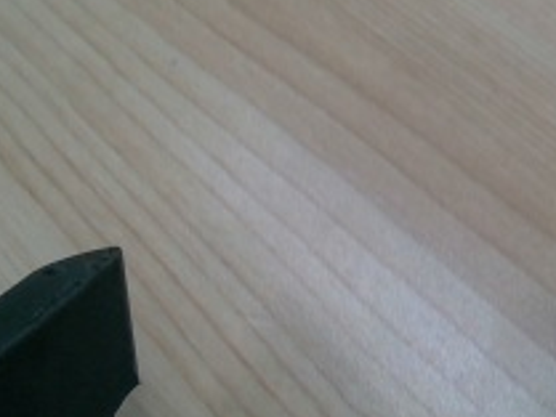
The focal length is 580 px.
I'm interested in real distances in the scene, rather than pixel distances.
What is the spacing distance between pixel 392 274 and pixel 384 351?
0.017 metres

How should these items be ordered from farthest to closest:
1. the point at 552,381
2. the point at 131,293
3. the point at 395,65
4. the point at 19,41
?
1. the point at 19,41
2. the point at 395,65
3. the point at 131,293
4. the point at 552,381

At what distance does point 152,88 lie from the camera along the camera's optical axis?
0.156m

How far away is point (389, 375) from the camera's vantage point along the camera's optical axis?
4.31 inches

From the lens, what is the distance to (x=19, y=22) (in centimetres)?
17.5

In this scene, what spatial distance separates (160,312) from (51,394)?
0.181ft

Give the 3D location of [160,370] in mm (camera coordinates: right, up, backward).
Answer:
(-23, -32, -117)

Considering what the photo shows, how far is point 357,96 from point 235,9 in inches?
1.86

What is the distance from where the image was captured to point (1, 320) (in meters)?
0.067

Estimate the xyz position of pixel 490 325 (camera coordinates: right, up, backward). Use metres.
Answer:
(0.043, -0.024, -0.111)

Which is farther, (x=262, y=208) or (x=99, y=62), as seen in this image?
(x=99, y=62)

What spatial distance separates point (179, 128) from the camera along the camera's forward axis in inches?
5.83

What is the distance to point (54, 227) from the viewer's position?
13.9cm

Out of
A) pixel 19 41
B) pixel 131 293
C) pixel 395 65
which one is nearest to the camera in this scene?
pixel 131 293

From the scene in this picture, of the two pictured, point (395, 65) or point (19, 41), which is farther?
point (19, 41)

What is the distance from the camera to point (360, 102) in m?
0.145

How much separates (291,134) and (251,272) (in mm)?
37

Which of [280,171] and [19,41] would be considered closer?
[280,171]

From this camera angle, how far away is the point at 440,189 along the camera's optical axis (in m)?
0.129

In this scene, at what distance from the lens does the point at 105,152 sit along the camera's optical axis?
14.7 cm

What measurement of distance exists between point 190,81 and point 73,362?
98 mm

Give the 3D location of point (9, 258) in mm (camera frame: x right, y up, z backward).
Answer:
(-59, -11, -136)
